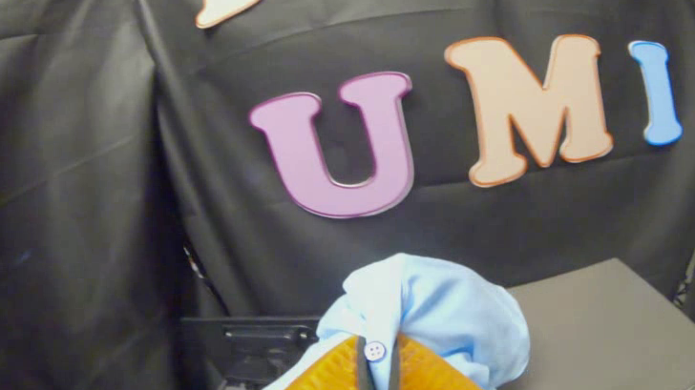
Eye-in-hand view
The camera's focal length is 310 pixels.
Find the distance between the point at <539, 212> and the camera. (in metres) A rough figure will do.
I'd estimate 0.54 m.
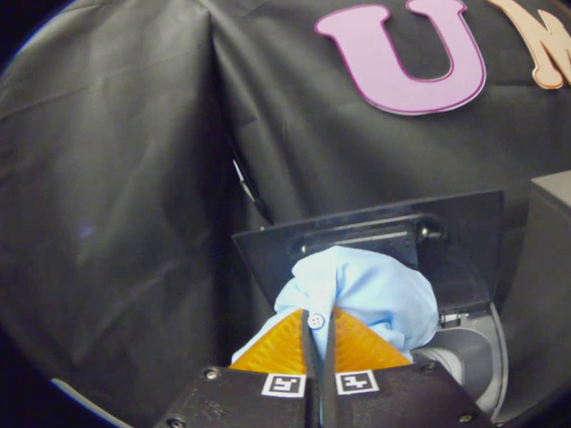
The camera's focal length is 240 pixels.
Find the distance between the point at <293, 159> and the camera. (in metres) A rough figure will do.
I'd estimate 0.48 m.
